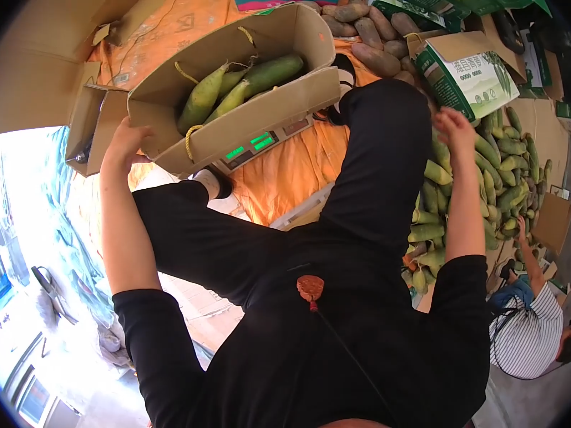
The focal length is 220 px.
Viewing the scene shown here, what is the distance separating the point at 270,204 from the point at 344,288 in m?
0.463

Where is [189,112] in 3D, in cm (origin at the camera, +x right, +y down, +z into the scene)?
(-21.3, -22.3, 41.4)

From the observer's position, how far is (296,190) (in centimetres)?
71.9

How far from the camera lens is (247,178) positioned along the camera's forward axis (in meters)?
0.696

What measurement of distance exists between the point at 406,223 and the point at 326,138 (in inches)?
15.60

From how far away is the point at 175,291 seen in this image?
83.6cm

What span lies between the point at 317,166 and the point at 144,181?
628 millimetres

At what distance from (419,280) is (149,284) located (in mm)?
857

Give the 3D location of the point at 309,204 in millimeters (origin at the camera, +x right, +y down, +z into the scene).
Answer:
(75, -29, 685)

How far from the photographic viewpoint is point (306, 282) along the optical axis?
27.5 centimetres

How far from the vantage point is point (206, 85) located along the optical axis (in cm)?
37.3

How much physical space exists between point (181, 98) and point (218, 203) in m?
0.367

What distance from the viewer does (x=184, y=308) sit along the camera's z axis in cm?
86.1

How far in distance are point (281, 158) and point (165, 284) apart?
723 millimetres

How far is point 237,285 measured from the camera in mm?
395

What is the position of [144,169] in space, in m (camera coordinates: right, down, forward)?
(-0.533, -0.166, 0.689)

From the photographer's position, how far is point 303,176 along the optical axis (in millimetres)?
697

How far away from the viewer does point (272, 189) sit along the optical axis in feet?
2.278
